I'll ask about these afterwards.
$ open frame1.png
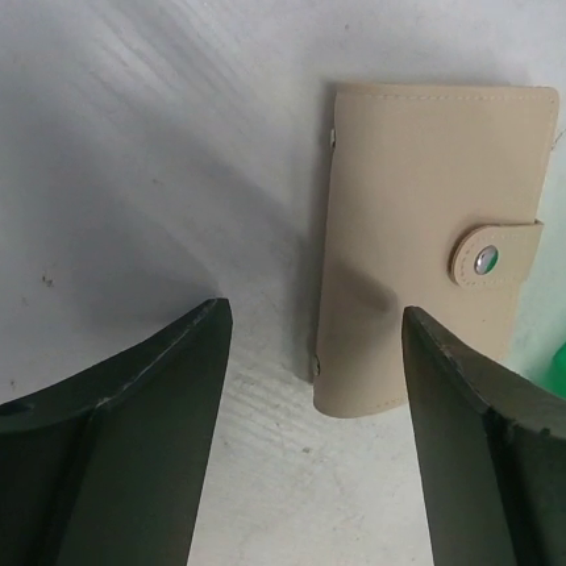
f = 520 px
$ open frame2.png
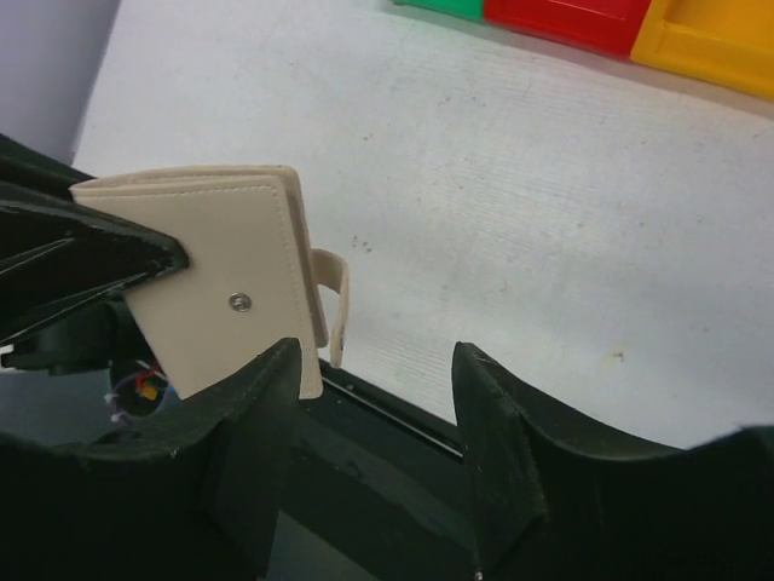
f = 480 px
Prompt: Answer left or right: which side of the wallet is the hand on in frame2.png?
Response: right

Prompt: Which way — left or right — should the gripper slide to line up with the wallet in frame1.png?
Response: right

